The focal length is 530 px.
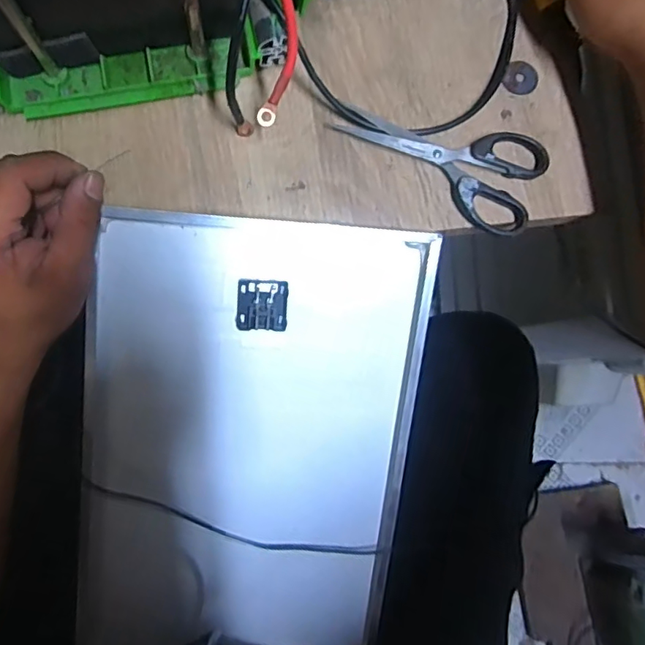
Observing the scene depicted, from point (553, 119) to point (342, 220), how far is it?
0.561ft

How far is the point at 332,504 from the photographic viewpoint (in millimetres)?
426

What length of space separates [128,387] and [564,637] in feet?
3.415

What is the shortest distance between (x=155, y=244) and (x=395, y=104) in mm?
199

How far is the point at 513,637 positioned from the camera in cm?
109.2

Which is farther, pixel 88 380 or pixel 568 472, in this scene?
pixel 568 472

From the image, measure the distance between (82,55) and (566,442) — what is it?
1132 mm

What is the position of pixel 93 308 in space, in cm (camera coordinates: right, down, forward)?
(-15.5, -1.0, 34.4)

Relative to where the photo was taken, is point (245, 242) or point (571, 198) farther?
point (571, 198)

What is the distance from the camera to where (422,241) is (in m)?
0.368

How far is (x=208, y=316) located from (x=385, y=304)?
0.126m

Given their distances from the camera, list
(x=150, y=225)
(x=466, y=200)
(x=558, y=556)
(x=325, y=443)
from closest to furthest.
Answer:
(x=150, y=225), (x=466, y=200), (x=325, y=443), (x=558, y=556)

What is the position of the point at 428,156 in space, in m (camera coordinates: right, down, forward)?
(0.073, -0.117, 0.374)

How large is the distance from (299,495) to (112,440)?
5.74 inches

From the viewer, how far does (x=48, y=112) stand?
0.336m

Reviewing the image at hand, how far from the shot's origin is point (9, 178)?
0.258 metres

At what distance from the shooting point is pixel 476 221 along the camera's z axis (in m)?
0.370

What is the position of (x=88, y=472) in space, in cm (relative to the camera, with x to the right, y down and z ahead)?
(-16.8, 10.7, 37.4)

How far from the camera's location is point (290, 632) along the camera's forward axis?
1.474 feet

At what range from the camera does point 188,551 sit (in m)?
0.417

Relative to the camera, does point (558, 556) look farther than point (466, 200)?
Yes

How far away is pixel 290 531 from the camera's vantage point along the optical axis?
0.423m

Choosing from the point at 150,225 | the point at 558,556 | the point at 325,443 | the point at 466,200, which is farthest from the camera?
the point at 558,556
